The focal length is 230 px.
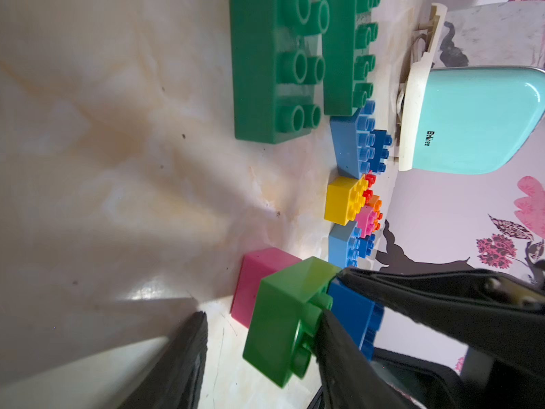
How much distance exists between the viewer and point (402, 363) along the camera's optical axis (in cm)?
12.7

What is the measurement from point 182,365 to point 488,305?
10.7 centimetres

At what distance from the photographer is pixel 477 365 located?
0.124 metres

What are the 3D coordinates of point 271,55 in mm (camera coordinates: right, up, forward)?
(-1, 44, 70)

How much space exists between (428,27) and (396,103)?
0.141 meters

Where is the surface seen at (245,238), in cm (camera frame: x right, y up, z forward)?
(-1.3, -1.5, 11.0)

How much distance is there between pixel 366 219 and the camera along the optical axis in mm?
297

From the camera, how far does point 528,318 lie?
81 mm

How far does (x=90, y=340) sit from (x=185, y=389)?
0.040m

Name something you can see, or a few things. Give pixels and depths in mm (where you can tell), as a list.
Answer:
- pink brick [255,279]
- green brick [283,319]: 86 mm

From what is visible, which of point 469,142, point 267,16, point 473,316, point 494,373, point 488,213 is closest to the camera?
point 267,16

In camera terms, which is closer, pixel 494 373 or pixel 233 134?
pixel 233 134

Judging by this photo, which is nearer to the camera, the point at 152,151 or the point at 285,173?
the point at 152,151

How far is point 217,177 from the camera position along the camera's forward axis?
3.32 inches

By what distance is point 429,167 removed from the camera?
1.714 ft

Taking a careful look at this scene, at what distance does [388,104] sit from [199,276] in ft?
1.216

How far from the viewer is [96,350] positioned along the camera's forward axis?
0.061 m

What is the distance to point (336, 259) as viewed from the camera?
9.69 inches
